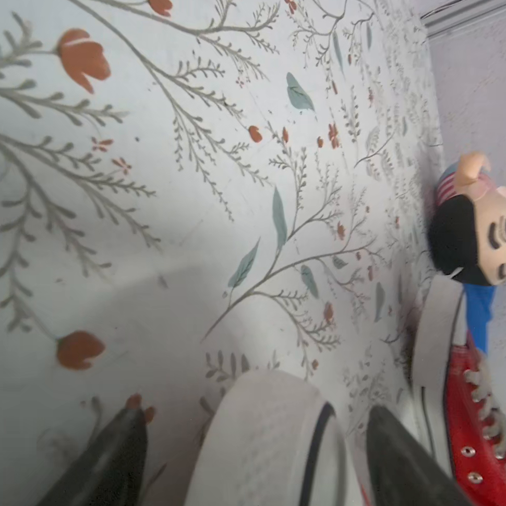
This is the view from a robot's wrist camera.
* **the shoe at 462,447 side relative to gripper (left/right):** right
